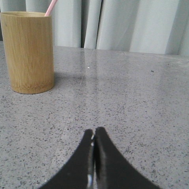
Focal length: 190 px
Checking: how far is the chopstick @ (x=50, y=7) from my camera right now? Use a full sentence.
The camera is separated from the chopstick @ (x=50, y=7) by 30.9cm.
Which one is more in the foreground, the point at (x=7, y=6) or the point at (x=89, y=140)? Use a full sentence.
When the point at (x=7, y=6) and the point at (x=89, y=140) are compared by distance to the camera, the closer is the point at (x=89, y=140).
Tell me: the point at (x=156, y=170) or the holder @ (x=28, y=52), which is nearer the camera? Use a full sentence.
Of the point at (x=156, y=170) and the holder @ (x=28, y=52), the one in front from the camera's view is the point at (x=156, y=170).
